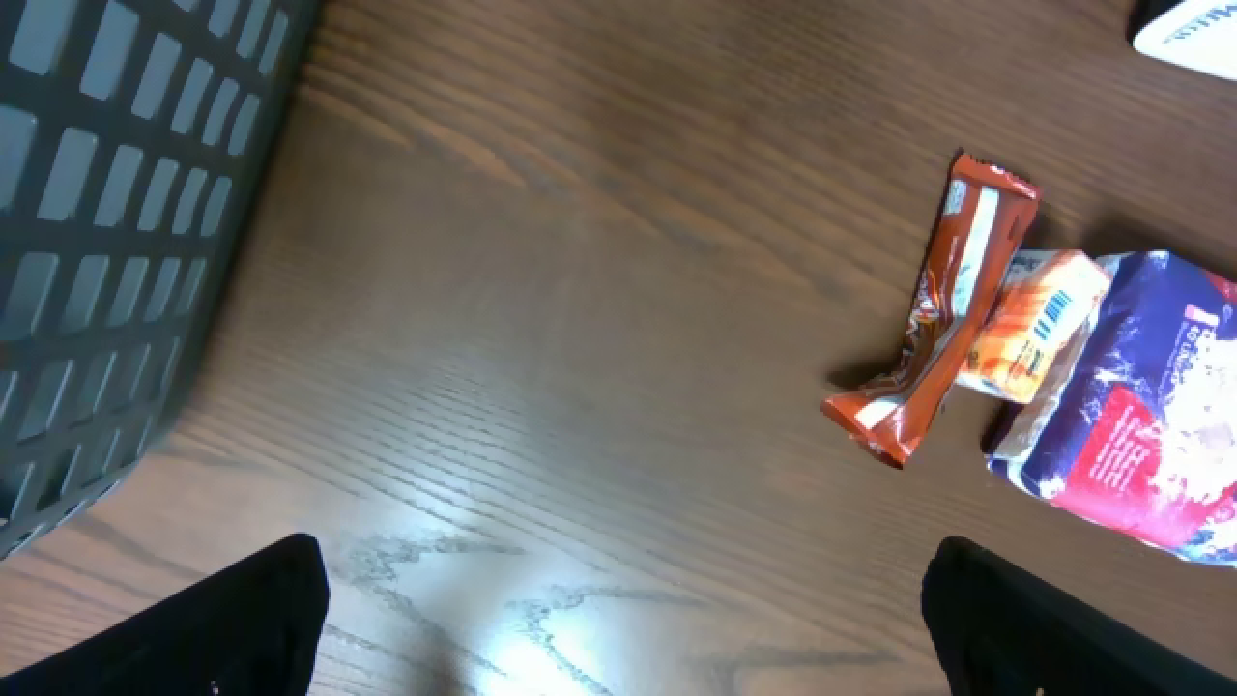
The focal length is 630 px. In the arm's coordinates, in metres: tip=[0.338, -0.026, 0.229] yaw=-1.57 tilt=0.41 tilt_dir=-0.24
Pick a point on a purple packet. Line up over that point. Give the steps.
Purple packet: at (1114, 447)
Where the gripper would land: (574, 384)
Offset right in the image ≈ 0.256 m
Offset up in the image ≈ -0.023 m
Image right, in the arm's axes = (cos(yaw), sin(yaw)) = (cos(-1.57), sin(-1.57)) = (0.001, -1.000)
Image up, in the arm's axes = (-sin(yaw), cos(yaw)) = (1.000, 0.001)
Move = offset right * image right + offset up * image up = 0.256 * (0.001, -1.000) + (-0.023) * (1.000, 0.001) = (-0.023, -0.256) m
Goal = tip + move = (0.338, -0.026) + (-0.023, -0.256) = (0.315, -0.282) m
Distance to move = sqrt((-0.023)^2 + (-0.256)^2) = 0.257 m
Already lined up (within 0.02 m)? 0.257 >= 0.02, so no
